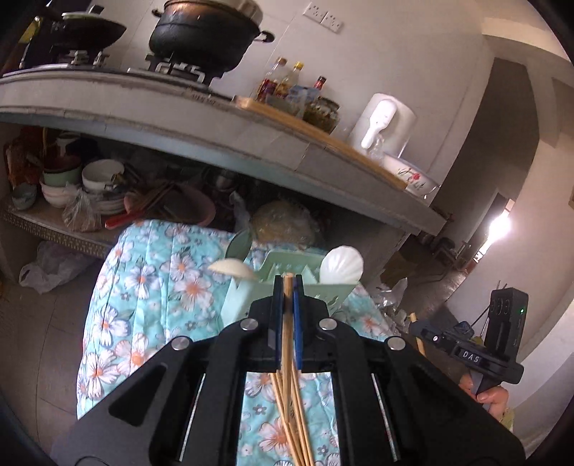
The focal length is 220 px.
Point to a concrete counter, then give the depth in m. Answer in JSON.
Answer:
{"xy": [251, 143], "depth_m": 0.336}

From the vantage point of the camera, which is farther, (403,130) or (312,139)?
(403,130)

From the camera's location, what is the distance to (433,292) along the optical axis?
7.260ft

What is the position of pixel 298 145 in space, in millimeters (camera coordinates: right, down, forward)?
(17, -142, 361)

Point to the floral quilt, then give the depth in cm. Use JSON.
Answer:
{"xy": [151, 287], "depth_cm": 28.7}

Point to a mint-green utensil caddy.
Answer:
(248,305)

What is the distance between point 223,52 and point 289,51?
0.452 meters

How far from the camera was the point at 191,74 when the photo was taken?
17.09 inches

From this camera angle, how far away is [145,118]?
0.256 metres

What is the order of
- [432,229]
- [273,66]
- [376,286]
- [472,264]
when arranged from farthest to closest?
[472,264]
[376,286]
[273,66]
[432,229]

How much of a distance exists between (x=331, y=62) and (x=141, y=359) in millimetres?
1098

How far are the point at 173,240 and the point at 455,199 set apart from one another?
4807 millimetres

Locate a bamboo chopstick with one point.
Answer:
[287,330]

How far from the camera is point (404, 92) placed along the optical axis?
2.905 feet

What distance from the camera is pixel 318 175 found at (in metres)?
0.403

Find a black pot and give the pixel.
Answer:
(205, 36)

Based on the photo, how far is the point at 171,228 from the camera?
0.407m

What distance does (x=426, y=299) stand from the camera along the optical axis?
77.84 inches

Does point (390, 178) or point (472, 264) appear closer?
point (390, 178)

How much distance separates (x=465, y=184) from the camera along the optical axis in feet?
10.883

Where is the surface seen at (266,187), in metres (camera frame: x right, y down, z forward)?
(-0.079, -0.146, 0.783)

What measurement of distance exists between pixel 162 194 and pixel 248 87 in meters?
0.528

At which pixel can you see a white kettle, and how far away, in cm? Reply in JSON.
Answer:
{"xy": [384, 125], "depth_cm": 68.3}
